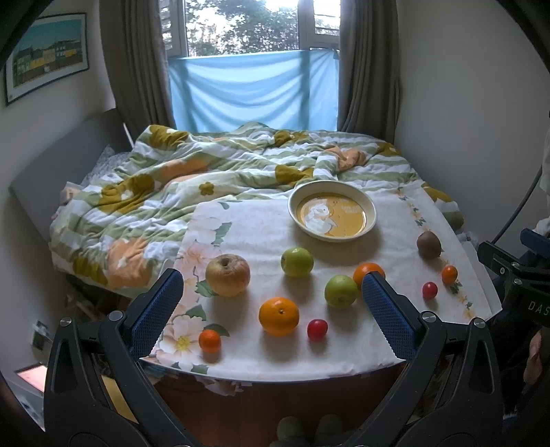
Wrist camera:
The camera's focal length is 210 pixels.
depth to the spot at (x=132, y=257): 62.2 cm
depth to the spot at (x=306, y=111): 153.1 cm
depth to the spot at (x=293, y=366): 23.6 cm
